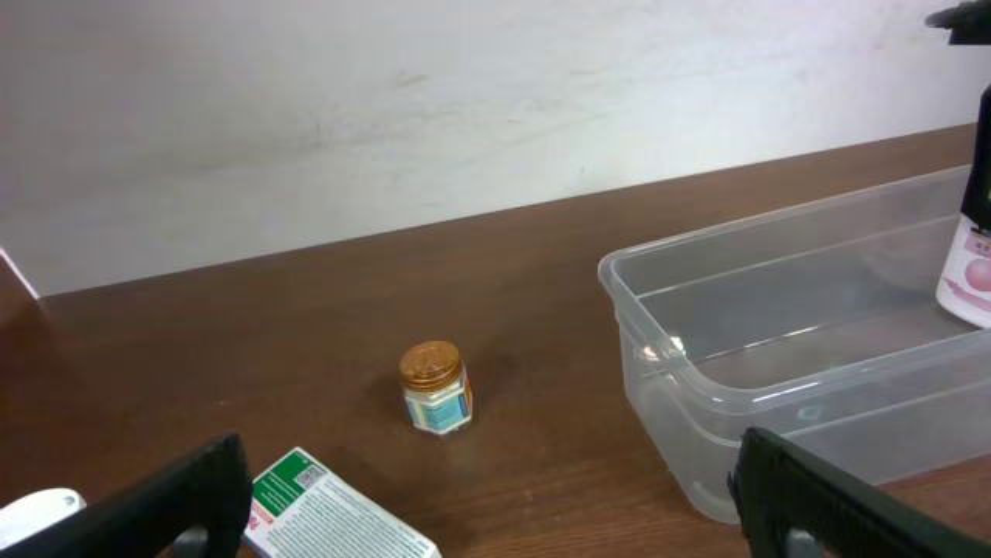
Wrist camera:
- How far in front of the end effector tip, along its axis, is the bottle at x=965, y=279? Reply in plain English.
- The bottle at x=965, y=279: 220 mm.
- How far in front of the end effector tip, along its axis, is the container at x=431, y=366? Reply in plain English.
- The container at x=431, y=366: 187 mm.
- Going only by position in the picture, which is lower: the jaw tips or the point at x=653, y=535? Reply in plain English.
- In the picture, the point at x=653, y=535 appears lower than the jaw tips.
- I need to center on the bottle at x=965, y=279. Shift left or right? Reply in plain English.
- Right, that's it.
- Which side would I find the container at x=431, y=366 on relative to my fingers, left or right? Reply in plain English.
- Hmm, left.
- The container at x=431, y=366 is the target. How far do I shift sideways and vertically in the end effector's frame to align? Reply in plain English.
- It's 42 mm left and 114 mm down.
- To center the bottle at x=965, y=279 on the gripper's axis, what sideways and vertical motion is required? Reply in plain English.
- It's 302 mm right and 69 mm down in the gripper's frame.
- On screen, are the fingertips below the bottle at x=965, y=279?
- Yes.
